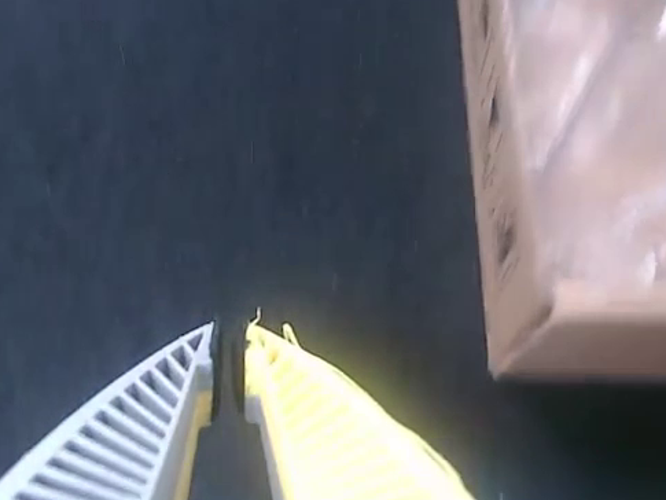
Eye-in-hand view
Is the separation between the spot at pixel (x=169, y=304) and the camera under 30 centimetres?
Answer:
yes
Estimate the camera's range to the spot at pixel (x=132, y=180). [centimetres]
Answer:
19.2 centimetres
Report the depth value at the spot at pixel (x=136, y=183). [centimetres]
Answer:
19.1 centimetres
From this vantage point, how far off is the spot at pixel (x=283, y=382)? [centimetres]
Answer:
11.3 centimetres
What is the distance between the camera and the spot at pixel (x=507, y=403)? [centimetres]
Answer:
16.6 centimetres
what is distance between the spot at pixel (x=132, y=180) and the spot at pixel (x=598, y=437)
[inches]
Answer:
5.9 inches
